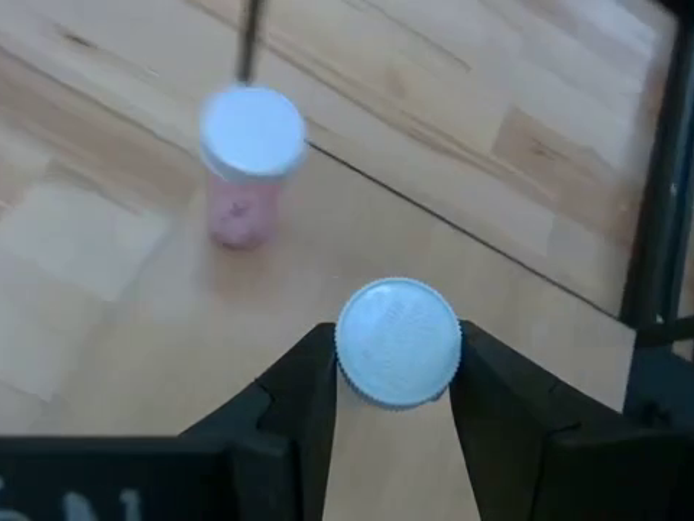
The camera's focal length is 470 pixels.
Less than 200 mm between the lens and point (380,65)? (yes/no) No.
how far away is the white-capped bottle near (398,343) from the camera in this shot 94 mm.
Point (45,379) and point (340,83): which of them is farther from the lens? Point (340,83).
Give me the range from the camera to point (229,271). 167 mm.
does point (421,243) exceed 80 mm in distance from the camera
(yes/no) Yes.
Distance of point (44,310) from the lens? 186 mm.
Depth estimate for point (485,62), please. 300 mm.
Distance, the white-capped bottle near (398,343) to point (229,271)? 91 mm.
